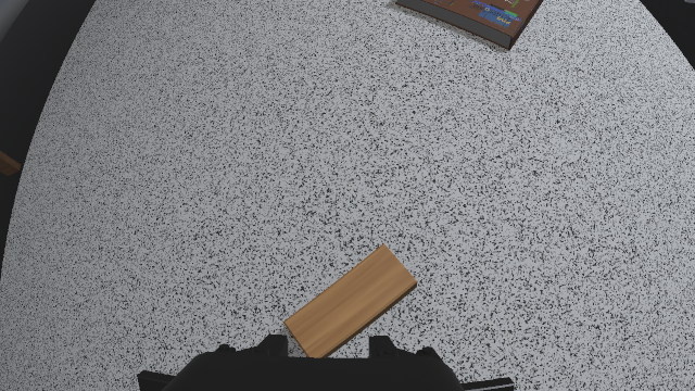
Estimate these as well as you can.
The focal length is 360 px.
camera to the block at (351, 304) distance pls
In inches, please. Approx. 8.7 in.
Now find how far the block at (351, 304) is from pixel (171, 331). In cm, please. Approx. 15.7 cm.
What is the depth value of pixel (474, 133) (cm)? Approx. 28.4 cm.
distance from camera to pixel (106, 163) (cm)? Approx. 34.6 cm.
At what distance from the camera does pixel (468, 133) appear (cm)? Approx. 28.5 cm.
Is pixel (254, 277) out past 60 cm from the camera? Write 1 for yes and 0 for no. 0
